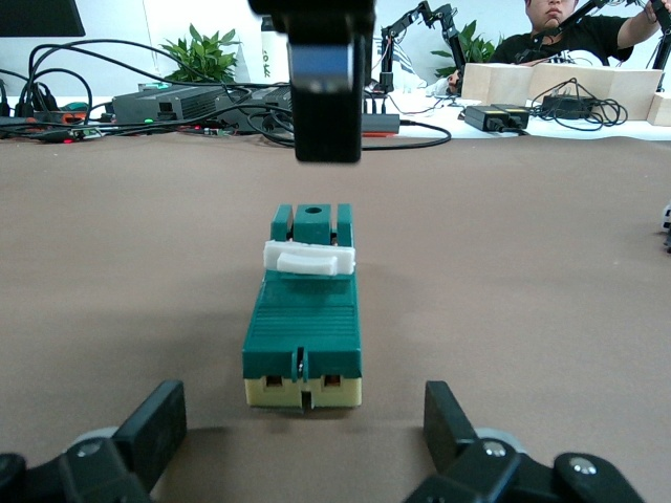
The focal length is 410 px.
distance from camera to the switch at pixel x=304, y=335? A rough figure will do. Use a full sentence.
Seen from the camera, the switch at pixel x=304, y=335 lies at a depth of 15 cm.

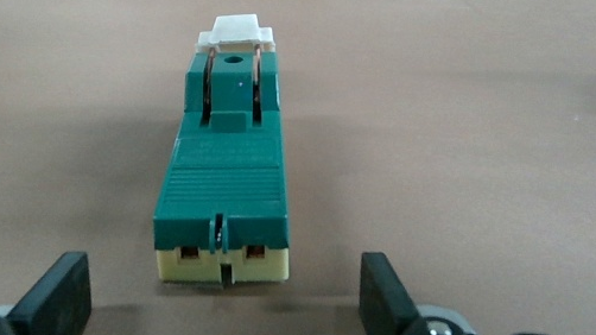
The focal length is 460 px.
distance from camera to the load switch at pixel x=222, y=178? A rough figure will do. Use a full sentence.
Seen from the camera, the load switch at pixel x=222, y=178 lies at a depth of 16 cm.

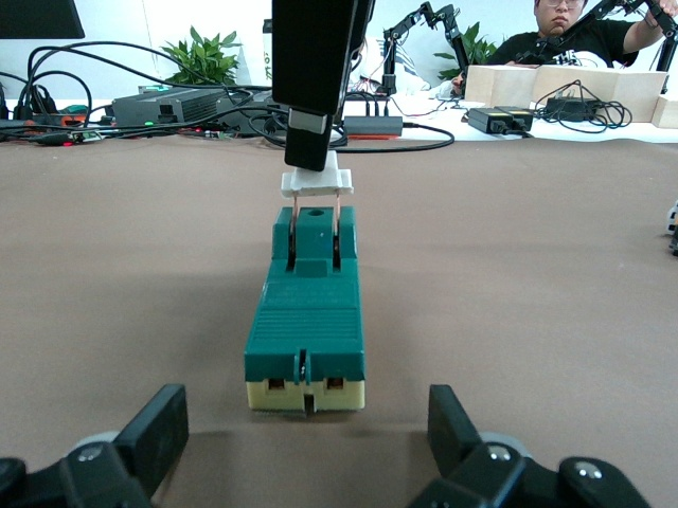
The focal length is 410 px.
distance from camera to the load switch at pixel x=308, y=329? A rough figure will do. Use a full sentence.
Seen from the camera, the load switch at pixel x=308, y=329 lies at a depth of 15 cm.

